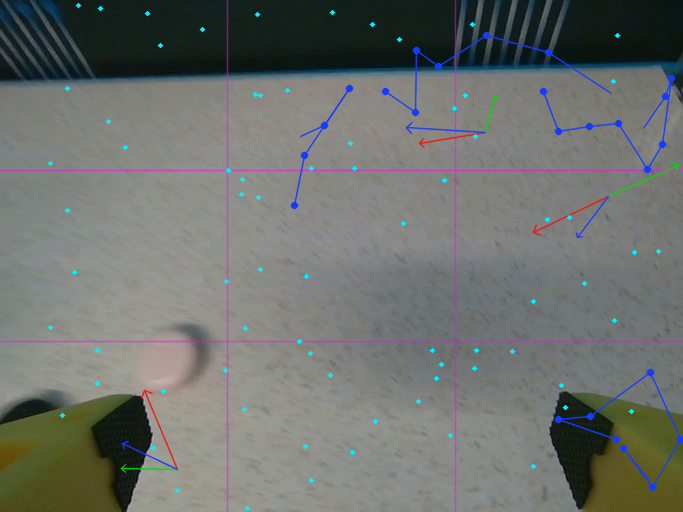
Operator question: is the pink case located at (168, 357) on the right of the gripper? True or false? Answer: false
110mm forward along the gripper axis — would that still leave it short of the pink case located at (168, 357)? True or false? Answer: true
